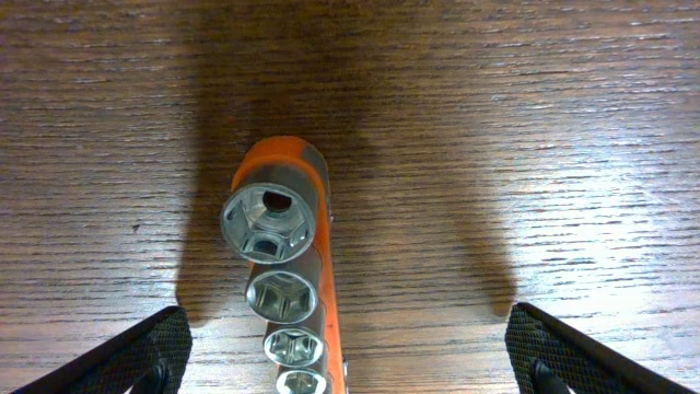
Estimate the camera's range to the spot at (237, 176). It's roughly 6.6 cm from the lens.
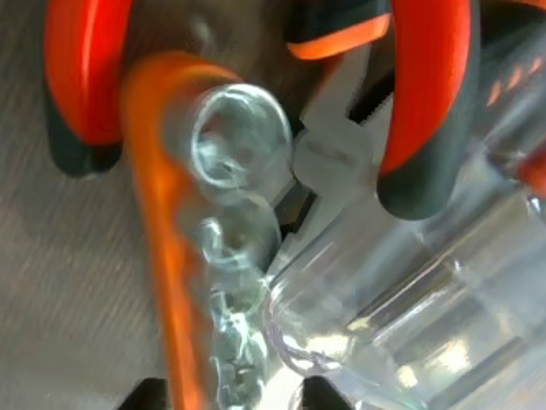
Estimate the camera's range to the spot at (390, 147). It's roughly 7.9 cm from the lens.
